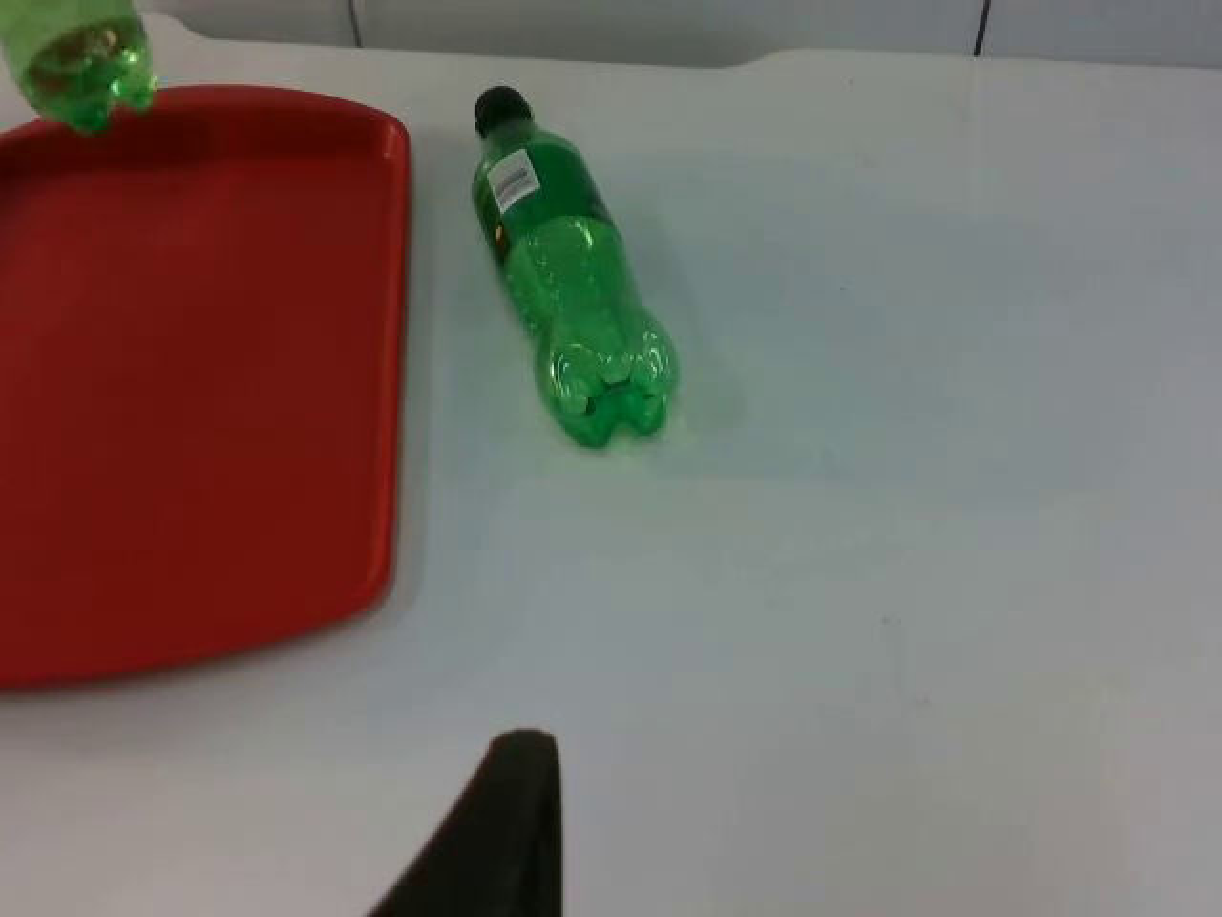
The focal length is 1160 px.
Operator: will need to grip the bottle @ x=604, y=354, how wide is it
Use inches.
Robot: 2.2 in
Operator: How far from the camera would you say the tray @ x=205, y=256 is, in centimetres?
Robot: 61.3 cm
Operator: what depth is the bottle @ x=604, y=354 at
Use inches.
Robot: 19.1 in
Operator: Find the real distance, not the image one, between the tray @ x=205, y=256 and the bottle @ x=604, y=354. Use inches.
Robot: 10.0 in
